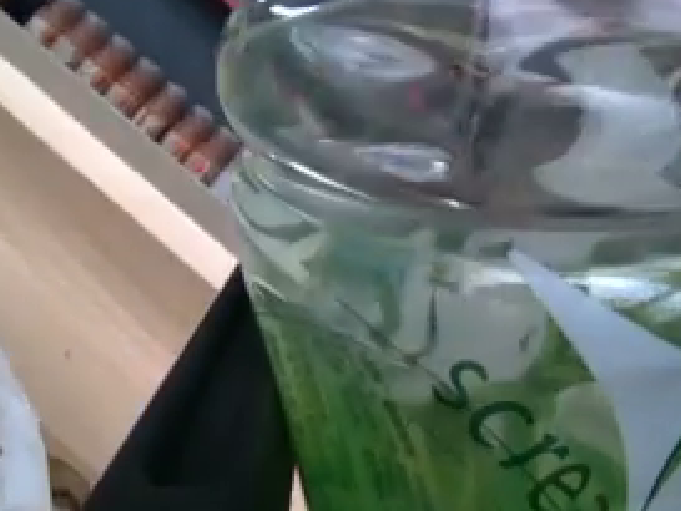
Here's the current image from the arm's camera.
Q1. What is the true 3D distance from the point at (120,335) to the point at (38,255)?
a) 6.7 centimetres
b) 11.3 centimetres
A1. a

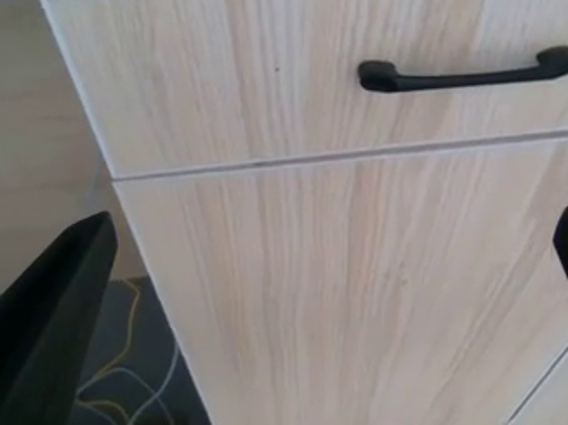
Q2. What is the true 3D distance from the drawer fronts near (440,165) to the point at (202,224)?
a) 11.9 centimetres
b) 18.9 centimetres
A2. b

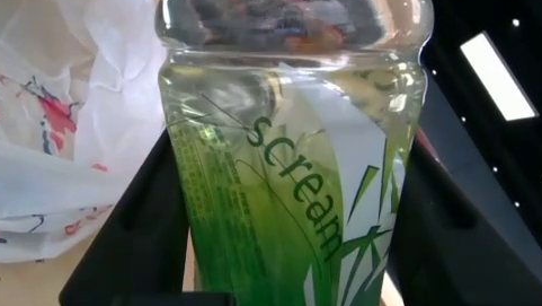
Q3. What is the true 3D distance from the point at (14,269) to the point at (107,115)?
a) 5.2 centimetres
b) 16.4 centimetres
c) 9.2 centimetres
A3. b

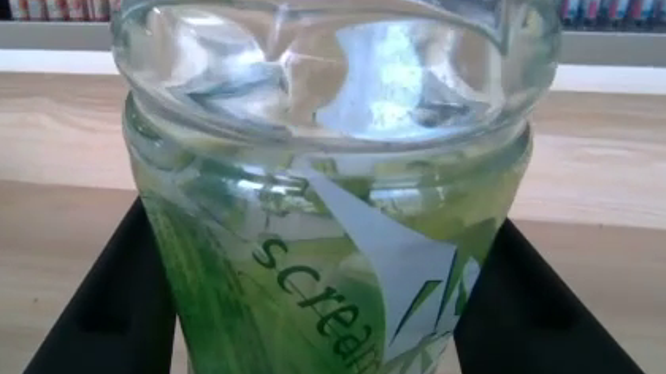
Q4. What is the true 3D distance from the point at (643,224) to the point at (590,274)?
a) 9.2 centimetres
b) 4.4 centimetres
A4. a

